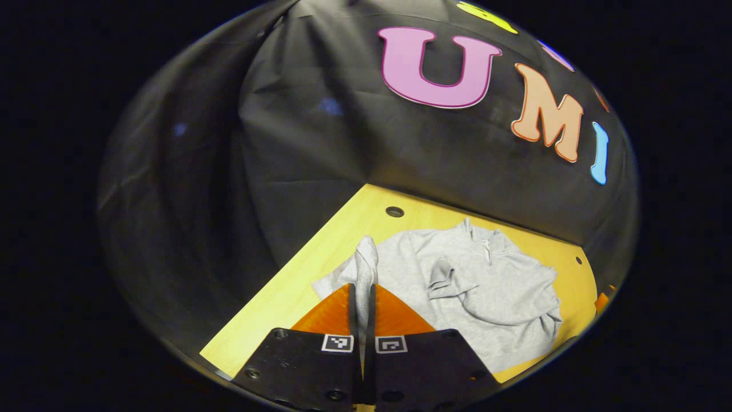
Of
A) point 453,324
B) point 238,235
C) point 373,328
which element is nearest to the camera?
point 373,328

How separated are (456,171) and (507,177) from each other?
18.1 centimetres

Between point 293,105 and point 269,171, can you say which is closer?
point 293,105

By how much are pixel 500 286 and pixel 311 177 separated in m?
0.66

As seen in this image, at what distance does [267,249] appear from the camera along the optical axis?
676 millimetres

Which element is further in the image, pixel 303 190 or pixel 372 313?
pixel 303 190

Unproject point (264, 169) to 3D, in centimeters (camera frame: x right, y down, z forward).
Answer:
(-37.6, -16.0, 59.7)

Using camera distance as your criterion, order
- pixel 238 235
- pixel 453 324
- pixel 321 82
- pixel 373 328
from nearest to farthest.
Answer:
pixel 373 328, pixel 453 324, pixel 321 82, pixel 238 235

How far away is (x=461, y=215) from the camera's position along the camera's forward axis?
52.9cm

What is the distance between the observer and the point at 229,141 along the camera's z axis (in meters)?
0.40

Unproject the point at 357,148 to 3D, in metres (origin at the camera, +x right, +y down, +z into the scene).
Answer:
(-0.024, -0.211, 0.548)

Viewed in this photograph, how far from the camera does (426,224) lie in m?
0.45

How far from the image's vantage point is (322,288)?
0.24m

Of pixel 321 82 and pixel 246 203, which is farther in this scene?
pixel 246 203

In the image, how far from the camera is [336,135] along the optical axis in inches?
20.78

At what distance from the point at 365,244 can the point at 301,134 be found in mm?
518

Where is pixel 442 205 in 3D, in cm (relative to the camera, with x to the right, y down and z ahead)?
(25.8, -0.9, 56.9)

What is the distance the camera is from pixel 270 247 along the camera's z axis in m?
0.70

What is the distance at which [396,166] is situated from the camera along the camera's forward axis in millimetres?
559

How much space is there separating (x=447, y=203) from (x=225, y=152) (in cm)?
73.8

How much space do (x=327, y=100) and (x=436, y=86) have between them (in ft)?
1.04

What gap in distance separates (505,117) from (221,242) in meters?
0.95

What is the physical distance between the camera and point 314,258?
312 mm
